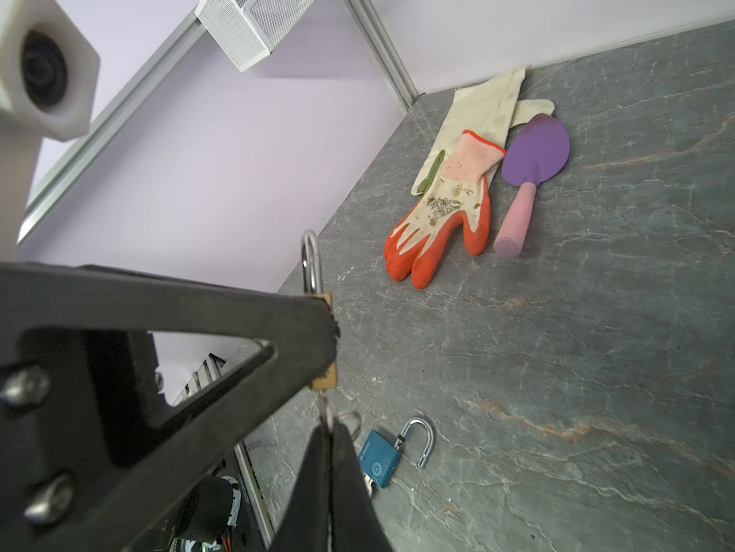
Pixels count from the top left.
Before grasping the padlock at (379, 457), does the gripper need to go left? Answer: No.
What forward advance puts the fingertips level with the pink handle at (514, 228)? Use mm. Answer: 238 mm.
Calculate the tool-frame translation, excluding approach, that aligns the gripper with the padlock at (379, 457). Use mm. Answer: Right by 53 mm, down by 207 mm.
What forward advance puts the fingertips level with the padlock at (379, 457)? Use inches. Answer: 5.1 in.
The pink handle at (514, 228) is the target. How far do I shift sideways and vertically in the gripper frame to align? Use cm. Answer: Right by 19.6 cm, down by 2.4 cm.
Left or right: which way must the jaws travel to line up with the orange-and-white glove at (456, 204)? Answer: Right.
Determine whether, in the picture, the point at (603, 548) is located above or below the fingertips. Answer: Below.
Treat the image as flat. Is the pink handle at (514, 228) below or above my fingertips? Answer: Above.
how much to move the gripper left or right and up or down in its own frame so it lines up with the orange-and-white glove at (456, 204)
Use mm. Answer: Right by 177 mm, down by 30 mm.
